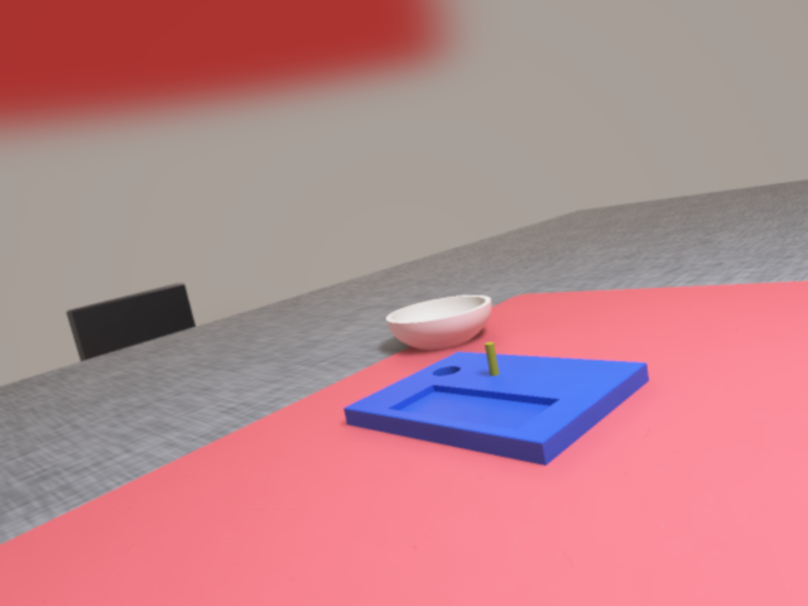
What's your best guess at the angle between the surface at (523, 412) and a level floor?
1°
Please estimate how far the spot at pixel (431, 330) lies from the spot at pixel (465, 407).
5 inches
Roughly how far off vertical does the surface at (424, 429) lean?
1°
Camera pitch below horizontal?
10°
